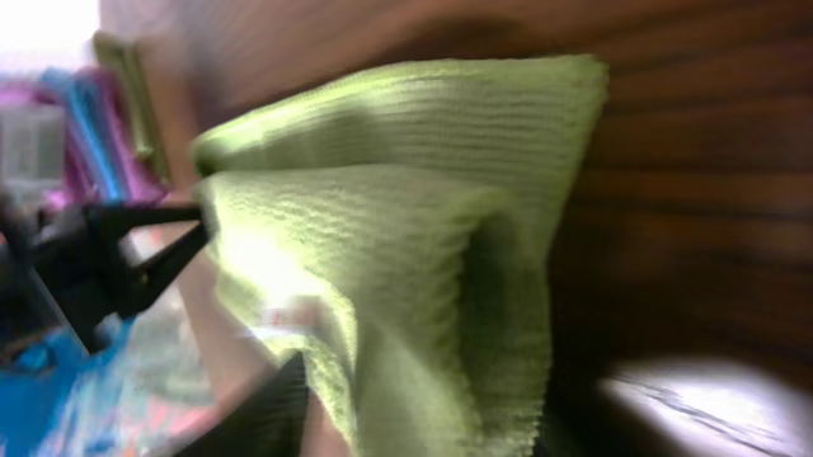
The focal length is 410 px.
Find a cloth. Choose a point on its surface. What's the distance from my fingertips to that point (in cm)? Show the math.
Where the fingertips would meet: pixel (401, 377), depth: about 9.5 cm
Cloth: pixel (117, 55), depth: about 43.8 cm
Forward = object depth - fingertip depth = 43.8 - 9.5 = 34.3 cm
Right of the fingertips: about -30.6 cm
Down from the fingertips: about -21.9 cm
Distance = sqrt(forward^2 + right^2 + down^2) = sqrt(34.3^2 + (-30.6)^2 + (-21.9)^2) = 50.9 cm
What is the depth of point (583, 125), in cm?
6.4
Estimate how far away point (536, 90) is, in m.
0.068
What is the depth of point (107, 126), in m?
0.422
